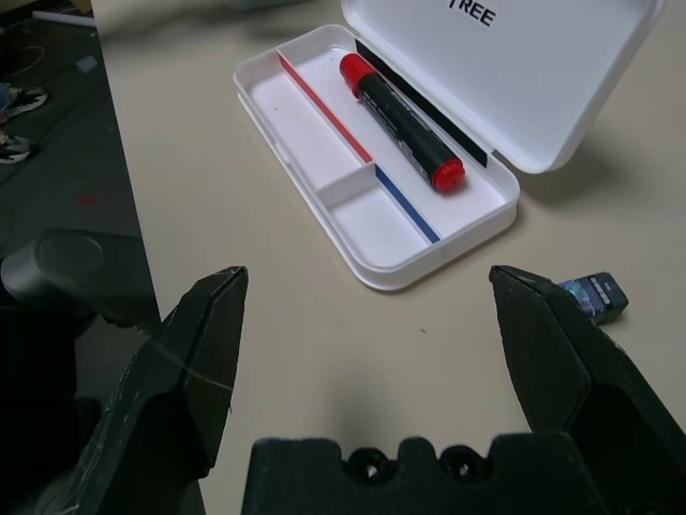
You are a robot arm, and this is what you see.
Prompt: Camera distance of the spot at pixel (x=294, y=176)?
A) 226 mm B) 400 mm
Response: A

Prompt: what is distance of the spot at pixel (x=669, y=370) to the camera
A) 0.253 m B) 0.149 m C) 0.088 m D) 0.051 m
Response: B

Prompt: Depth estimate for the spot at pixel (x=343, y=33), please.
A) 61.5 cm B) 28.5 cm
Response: B

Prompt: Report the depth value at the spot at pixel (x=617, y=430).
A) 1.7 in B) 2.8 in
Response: B

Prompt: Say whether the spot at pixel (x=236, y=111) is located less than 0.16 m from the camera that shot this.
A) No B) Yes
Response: A

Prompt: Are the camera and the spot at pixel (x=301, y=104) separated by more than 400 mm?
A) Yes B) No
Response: B

